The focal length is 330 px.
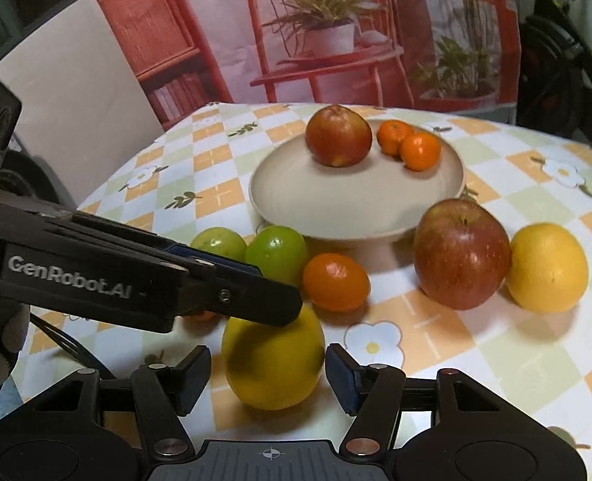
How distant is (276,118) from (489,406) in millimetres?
490

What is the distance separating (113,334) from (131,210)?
8.01 inches

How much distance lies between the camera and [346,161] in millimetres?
316

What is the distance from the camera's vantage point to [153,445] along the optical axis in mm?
51

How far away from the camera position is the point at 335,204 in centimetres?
29.2

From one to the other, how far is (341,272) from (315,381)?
3.13 inches

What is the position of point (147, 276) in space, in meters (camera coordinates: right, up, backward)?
(-0.040, -0.009, -0.082)

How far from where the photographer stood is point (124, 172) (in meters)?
0.507

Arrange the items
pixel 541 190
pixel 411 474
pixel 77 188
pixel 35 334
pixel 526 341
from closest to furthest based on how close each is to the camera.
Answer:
pixel 411 474, pixel 526 341, pixel 541 190, pixel 35 334, pixel 77 188

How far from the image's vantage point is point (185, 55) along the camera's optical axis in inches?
28.69

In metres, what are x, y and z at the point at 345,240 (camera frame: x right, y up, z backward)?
(0.034, 0.000, -0.222)

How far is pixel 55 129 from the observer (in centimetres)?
99.0

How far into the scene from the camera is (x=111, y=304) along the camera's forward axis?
76 millimetres

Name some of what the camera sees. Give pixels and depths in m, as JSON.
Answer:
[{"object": "yellow citrus", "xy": [546, 267], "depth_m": 0.144}, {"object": "mandarin", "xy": [336, 282], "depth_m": 0.198}, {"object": "red apple", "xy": [337, 135], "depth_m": 0.301}, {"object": "yellow lemon", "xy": [273, 358], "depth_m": 0.123}, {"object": "printed backdrop", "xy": [326, 34], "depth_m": 0.775}, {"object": "beige plate", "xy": [304, 205], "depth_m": 0.300}]

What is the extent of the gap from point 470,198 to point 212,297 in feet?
0.823

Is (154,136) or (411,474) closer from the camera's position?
(411,474)

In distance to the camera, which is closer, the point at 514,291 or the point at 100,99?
the point at 514,291

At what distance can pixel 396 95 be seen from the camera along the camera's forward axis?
3.048 ft
